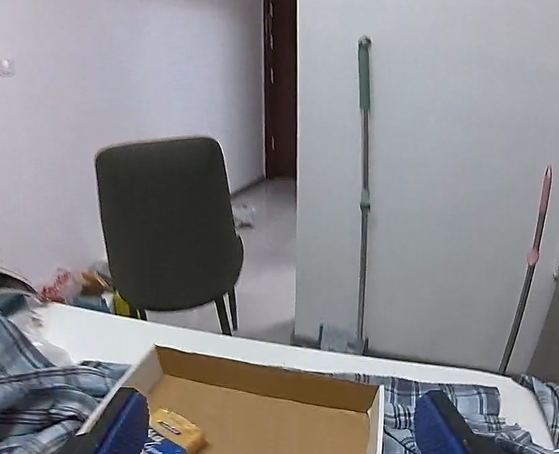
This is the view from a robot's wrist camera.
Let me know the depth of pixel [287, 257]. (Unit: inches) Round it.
Approximately 106 inches.

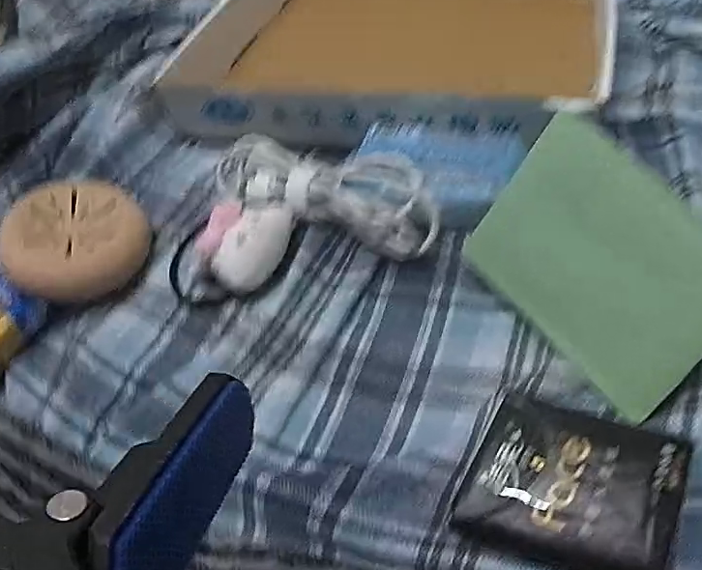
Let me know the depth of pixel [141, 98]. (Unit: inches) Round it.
Approximately 14 inches.

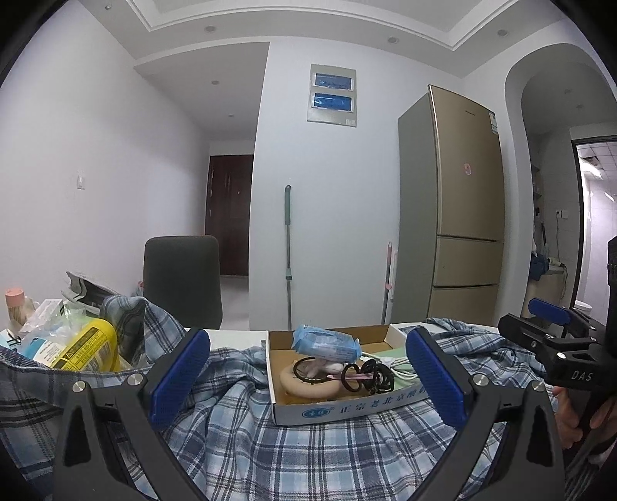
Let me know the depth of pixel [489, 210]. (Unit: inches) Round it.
Approximately 39 inches.

